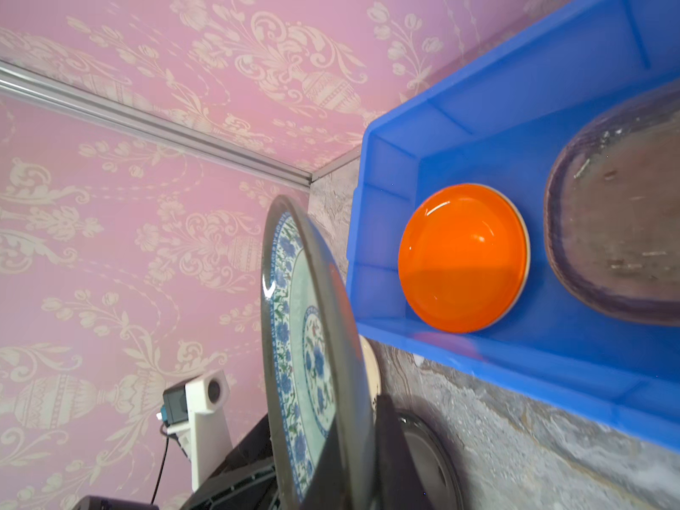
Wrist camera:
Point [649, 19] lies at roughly 16.8 cm from the camera.
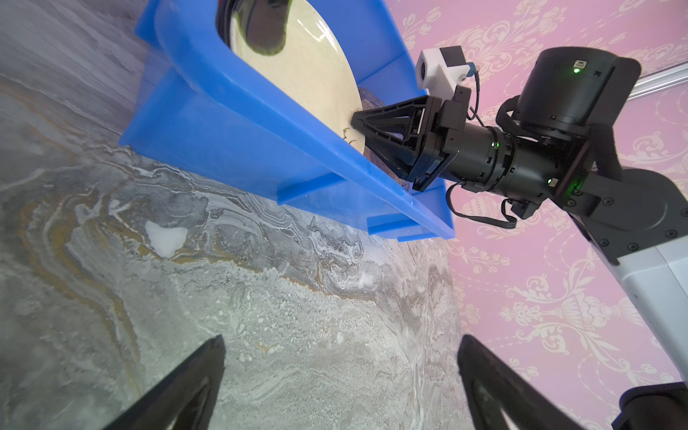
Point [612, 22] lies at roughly 43.9 cm from the camera.
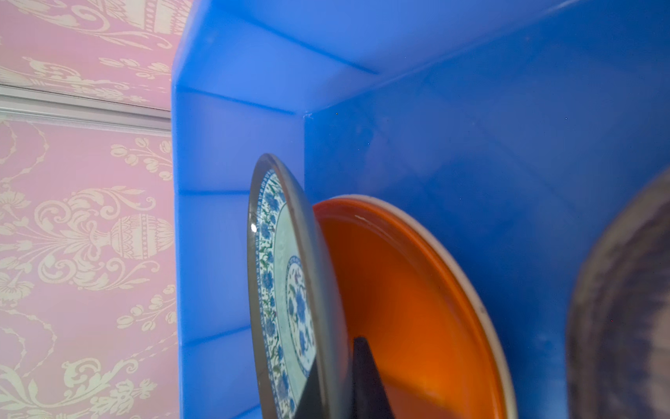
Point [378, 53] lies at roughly 11.8 cm from the camera.
